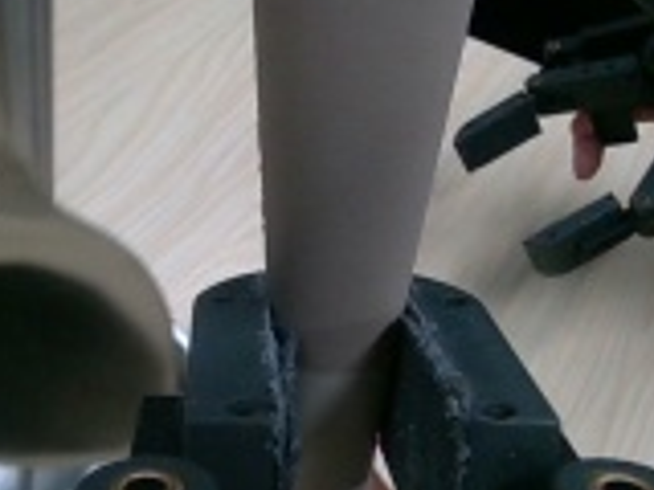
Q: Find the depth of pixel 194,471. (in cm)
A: Approx. 7.0 cm
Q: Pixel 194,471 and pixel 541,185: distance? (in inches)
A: Approx. 18.6 in
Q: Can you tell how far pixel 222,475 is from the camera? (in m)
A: Approx. 0.074 m
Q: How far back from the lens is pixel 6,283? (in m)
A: Approx. 0.205 m
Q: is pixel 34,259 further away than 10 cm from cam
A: Yep
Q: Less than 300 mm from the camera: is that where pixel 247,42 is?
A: Nope
